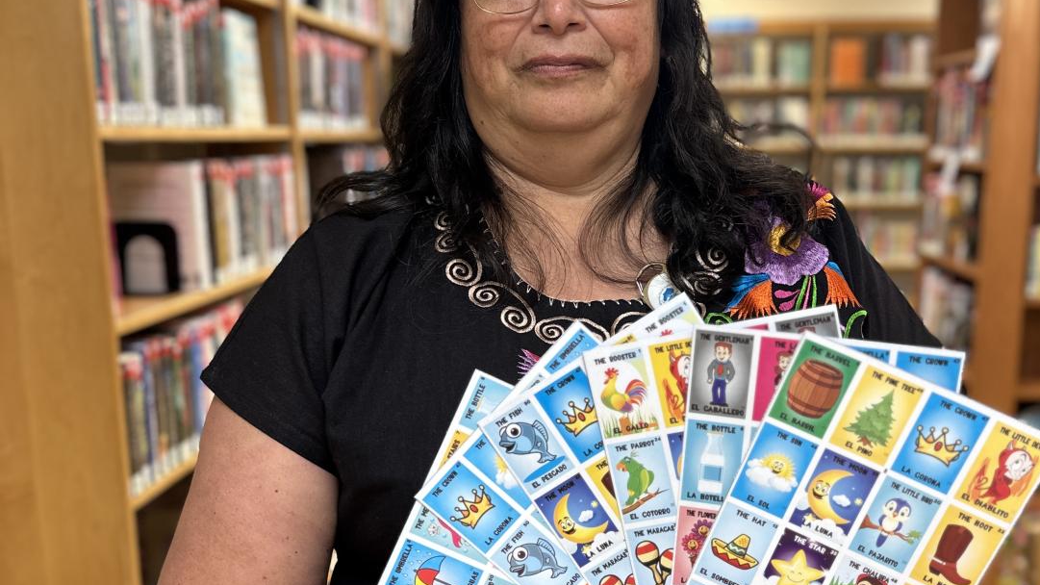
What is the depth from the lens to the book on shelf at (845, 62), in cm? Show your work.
Edges: (848, 35), (848, 89)
Physical size parallel to the image plane ≈ 38.1 cm
Size in the image = 89 - 35 = 54 px
Focal length ≈ 1070 px
Depth = focal length * physical size / size in the image = 1070 * 38.1 / 54 = 754.9 cm
